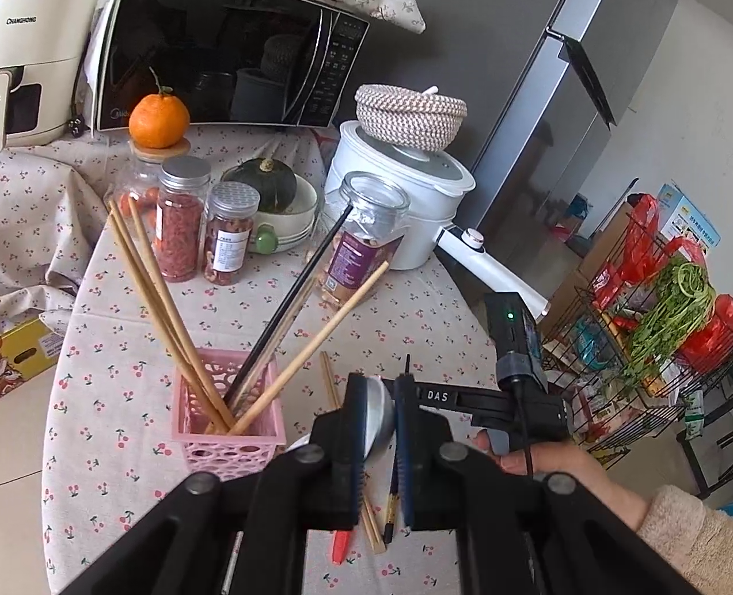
Q1. Could you estimate how far pixel column 615, row 209 is from the camera?
A1. 221.8 cm

Q2. How far do you reckon pixel column 375, row 425 is from pixel column 340, row 297?
A2. 36.1 cm

Q3. Where in the image do you see a spoon, and how far from the camera (in cm)? Answer null if you can't see it.
A3. column 379, row 423, 10.5 cm

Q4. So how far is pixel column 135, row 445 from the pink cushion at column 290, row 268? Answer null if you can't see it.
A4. null

